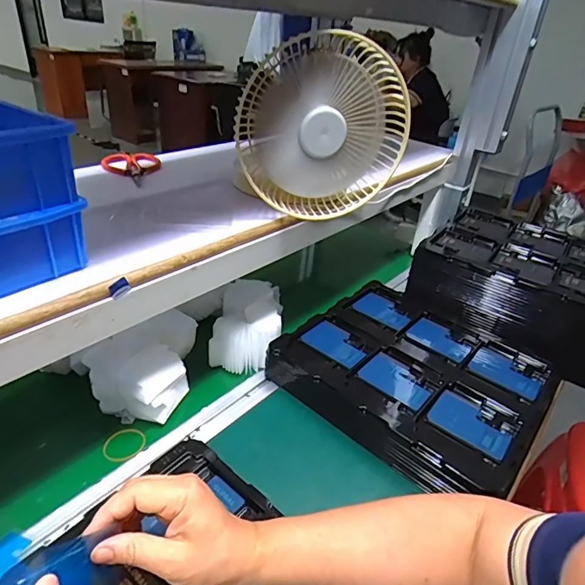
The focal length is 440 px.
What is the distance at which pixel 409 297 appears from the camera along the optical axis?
2.384 feet

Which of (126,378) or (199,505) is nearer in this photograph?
(199,505)

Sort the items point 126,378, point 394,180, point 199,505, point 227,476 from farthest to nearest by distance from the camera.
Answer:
1. point 394,180
2. point 126,378
3. point 227,476
4. point 199,505

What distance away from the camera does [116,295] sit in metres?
0.387

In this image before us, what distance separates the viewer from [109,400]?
0.531 metres

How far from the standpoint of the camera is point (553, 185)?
2.251m

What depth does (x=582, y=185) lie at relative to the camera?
89.64 inches

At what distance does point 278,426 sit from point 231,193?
312 mm

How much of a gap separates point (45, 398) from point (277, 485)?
31.4cm

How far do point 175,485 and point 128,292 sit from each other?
17.1cm

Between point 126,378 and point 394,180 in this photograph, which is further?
point 394,180

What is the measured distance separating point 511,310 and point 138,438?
558mm

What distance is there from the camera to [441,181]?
88.1cm

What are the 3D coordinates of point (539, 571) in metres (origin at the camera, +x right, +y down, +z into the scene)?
(0.171, 0.193, 0.302)

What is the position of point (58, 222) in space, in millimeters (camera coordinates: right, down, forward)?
(-189, -57, 352)

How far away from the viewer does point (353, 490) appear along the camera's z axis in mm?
491

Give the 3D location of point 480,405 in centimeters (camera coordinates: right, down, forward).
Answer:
(23.6, 14.1, 54.6)

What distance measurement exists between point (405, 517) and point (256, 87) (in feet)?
1.493

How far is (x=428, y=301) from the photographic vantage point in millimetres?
710

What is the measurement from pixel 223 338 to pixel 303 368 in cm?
12.4

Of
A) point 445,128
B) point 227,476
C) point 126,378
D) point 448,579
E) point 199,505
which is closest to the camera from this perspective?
point 199,505

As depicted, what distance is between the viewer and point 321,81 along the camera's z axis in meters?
0.502

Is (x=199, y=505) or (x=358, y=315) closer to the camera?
(x=199, y=505)
